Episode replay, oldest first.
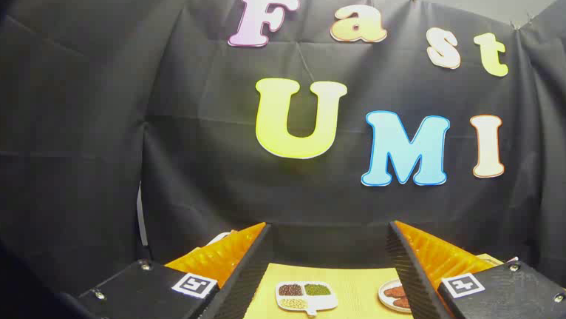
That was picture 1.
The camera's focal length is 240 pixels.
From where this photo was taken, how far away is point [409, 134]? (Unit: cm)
75.8

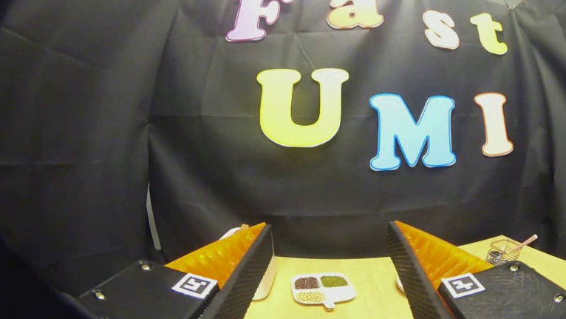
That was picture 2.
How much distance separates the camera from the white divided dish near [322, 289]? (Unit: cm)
54.5

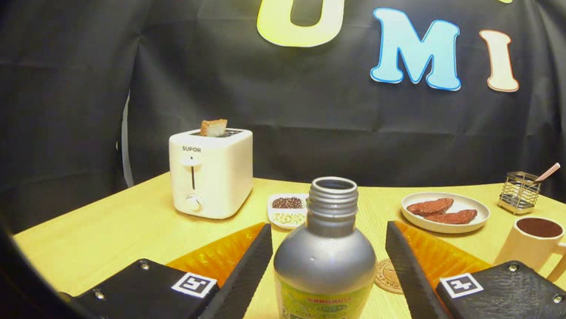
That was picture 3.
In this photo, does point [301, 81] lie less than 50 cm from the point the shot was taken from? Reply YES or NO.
NO

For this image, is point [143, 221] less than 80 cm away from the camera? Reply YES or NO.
YES

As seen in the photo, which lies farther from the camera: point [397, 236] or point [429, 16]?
point [429, 16]

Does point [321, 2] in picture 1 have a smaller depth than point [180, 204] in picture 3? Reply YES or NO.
NO

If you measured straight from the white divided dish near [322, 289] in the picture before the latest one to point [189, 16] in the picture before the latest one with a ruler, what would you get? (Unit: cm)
130.4

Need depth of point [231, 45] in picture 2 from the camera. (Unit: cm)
84.9

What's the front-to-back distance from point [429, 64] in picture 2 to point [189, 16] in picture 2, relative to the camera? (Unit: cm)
16.4

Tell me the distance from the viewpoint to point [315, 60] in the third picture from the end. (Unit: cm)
82.0

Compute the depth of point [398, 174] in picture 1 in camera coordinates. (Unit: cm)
75.7

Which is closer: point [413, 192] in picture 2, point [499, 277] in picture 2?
point [499, 277] in picture 2

